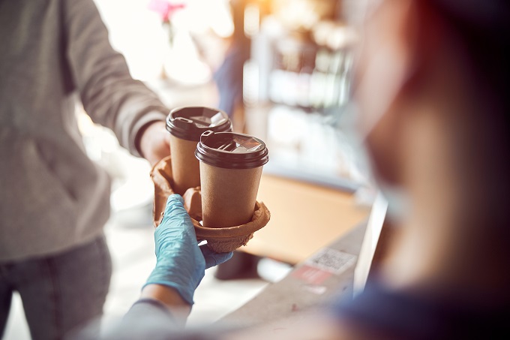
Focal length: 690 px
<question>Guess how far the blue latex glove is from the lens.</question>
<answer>About 829mm.</answer>
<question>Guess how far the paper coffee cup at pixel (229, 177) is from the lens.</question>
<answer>About 858mm.</answer>
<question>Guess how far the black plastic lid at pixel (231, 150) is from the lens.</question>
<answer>About 868mm.</answer>
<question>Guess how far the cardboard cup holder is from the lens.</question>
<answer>About 926mm.</answer>
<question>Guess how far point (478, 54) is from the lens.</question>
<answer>About 724mm.</answer>
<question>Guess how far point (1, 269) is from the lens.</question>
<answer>About 1248mm.</answer>
